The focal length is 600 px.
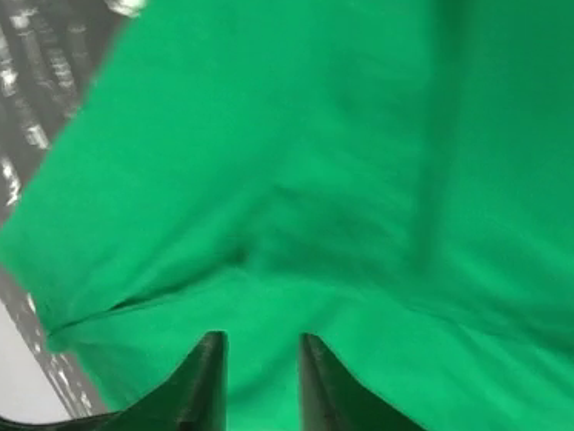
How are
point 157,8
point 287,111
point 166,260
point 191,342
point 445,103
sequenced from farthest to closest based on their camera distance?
point 191,342
point 166,260
point 157,8
point 287,111
point 445,103

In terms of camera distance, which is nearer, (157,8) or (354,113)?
(354,113)

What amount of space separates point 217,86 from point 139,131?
0.069 metres

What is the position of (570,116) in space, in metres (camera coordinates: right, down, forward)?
(0.068, -0.024, 0.149)

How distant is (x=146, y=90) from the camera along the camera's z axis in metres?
0.268

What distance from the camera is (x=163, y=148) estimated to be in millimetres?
279

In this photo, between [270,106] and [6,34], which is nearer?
[270,106]

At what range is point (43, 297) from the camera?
0.529 m

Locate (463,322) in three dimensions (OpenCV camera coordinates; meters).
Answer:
(0.056, 0.034, 0.192)

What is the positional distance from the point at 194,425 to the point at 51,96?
0.983ft

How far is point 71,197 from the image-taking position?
1.244 feet

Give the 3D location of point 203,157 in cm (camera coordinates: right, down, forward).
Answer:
(-3.6, -2.4, 26.1)

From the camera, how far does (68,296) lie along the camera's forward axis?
476 millimetres

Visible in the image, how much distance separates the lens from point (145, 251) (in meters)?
0.339

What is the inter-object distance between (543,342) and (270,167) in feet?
0.375

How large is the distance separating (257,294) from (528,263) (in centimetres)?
13.8

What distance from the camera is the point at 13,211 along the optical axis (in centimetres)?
49.6

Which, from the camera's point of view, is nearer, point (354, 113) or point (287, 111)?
point (354, 113)

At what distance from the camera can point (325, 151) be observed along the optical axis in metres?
0.209

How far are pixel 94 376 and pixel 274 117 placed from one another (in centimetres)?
41.4

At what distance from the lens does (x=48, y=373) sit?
0.714 metres

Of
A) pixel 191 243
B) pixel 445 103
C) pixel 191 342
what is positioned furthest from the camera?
pixel 191 342

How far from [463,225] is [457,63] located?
0.047 m
